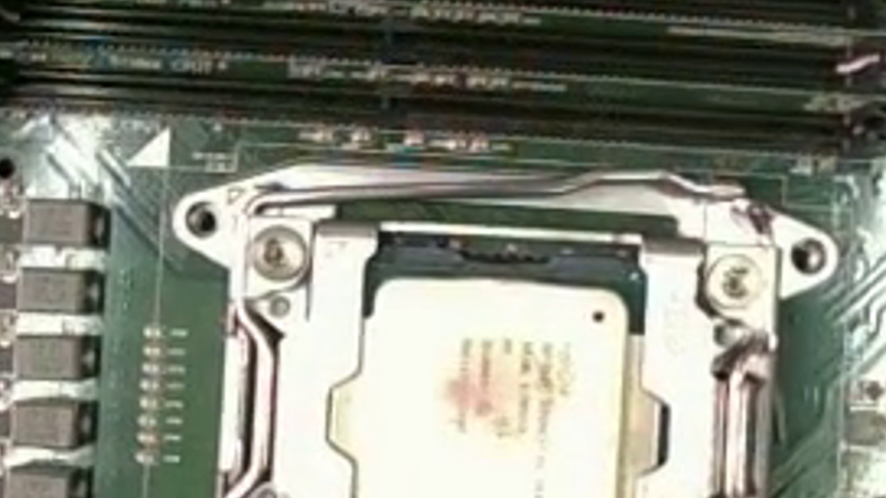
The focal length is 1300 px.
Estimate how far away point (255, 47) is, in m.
0.20
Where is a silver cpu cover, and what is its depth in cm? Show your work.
Position in the image: (500, 379)
Edge pixels: (225, 400), (769, 430)
Span in the image = sqrt((769 - 225)^2 + (430 - 400)^2) = 545 px
Actual span: about 8.2 cm
Depth = focal length * actual span / span in the image = 1300 * 8.2 / 545 = 19.6 cm
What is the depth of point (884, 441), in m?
0.20
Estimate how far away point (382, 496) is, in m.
0.19
